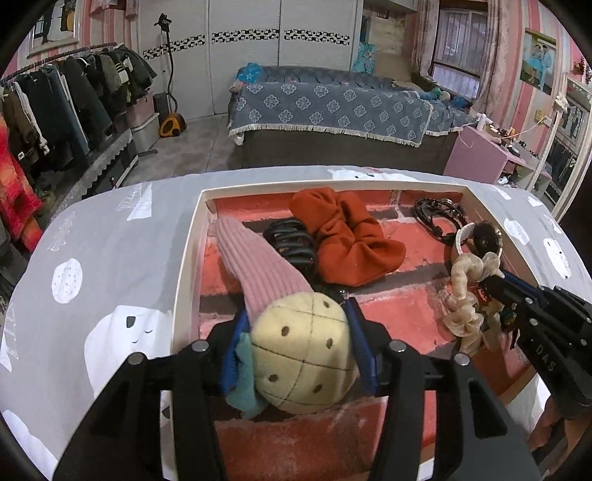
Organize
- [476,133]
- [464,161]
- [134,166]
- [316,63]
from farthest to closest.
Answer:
1. [316,63]
2. [134,166]
3. [464,161]
4. [476,133]

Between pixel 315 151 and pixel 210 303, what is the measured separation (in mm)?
1370

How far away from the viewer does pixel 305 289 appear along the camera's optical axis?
0.12m

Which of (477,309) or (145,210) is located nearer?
(477,309)

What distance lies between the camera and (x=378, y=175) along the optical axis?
288 mm

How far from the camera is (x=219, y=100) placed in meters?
2.58

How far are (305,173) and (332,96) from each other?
1129mm

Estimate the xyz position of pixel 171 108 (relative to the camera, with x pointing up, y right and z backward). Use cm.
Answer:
(175.2, -162.1, -225.7)

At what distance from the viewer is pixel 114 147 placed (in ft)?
4.50

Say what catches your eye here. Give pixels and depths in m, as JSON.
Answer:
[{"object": "white-walled box", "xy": [187, 259], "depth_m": 0.151}]

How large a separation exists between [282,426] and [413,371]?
0.312 ft

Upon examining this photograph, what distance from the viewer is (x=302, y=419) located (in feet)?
0.35

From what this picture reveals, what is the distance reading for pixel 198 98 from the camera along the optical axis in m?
2.48

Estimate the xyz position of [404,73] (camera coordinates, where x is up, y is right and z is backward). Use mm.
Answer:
(2576, 1650, -2451)

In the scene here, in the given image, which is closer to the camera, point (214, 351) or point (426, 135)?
point (214, 351)

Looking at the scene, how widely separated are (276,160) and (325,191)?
1.28 m

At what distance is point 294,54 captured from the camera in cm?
227.2

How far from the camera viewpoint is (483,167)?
3.927 ft
